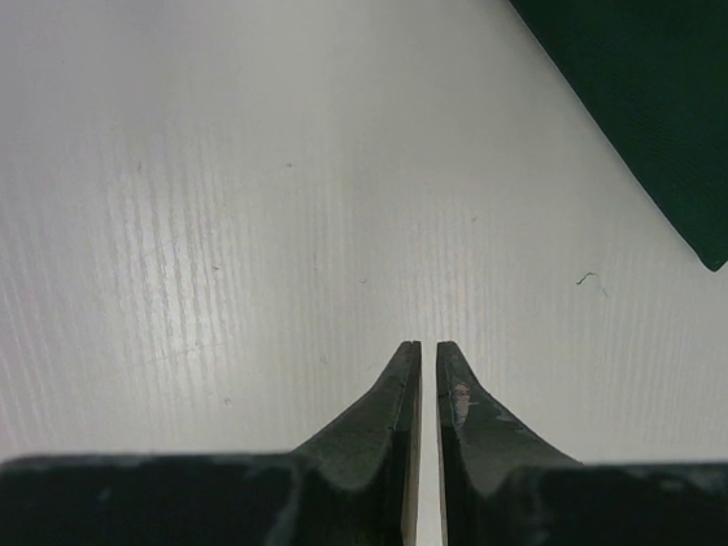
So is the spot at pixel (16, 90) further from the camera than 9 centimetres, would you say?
Yes.
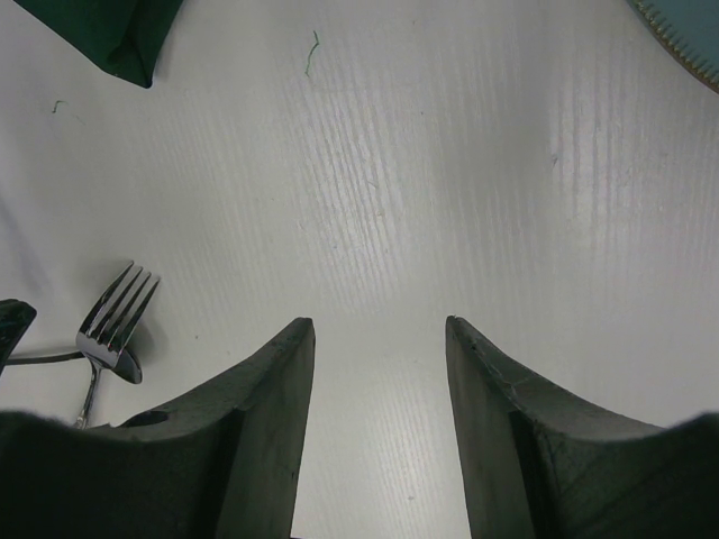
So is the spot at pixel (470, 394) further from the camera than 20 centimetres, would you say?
No.
